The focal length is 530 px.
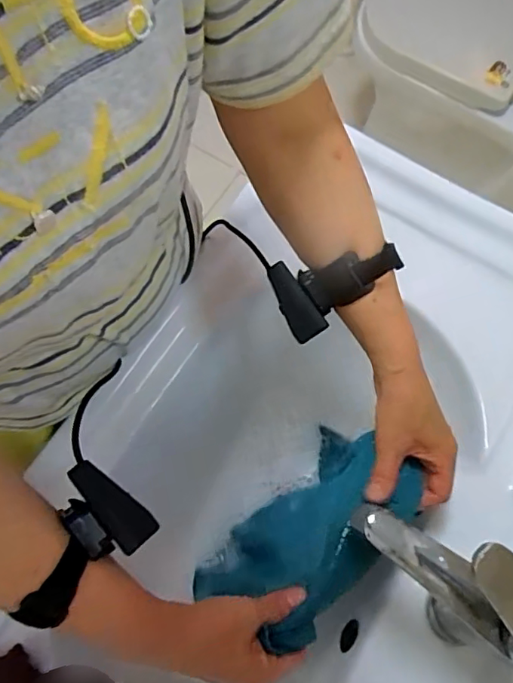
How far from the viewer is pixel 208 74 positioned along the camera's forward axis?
12.34 inches

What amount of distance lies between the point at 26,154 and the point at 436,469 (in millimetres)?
387

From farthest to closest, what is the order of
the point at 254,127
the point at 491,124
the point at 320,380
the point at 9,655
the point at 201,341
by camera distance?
the point at 491,124
the point at 320,380
the point at 201,341
the point at 9,655
the point at 254,127

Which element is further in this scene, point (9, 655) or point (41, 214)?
point (9, 655)

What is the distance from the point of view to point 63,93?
21.8cm

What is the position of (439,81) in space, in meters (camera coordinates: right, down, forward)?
(0.443, -0.631, 1.280)

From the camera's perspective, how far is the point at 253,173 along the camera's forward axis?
0.418 meters

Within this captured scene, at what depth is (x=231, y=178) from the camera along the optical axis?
22.14 inches

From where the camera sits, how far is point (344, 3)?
0.326 meters

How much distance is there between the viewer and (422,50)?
1.784 m

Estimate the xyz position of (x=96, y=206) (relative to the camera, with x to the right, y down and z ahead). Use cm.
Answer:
(-7.5, -6.3, 24.8)

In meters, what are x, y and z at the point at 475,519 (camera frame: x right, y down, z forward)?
(0.212, 0.172, 0.511)

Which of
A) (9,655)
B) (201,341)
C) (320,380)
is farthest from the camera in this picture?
(320,380)

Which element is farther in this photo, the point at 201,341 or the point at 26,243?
the point at 201,341

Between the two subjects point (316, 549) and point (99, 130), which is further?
point (316, 549)

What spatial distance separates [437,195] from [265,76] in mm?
383

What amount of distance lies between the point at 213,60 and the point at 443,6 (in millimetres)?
1858

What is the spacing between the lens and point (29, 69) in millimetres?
208

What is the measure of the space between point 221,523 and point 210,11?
0.513 m

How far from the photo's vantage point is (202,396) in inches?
23.57

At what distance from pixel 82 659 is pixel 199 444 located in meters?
0.233

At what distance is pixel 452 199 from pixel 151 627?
55.9cm

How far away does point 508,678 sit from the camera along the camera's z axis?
1.465 feet
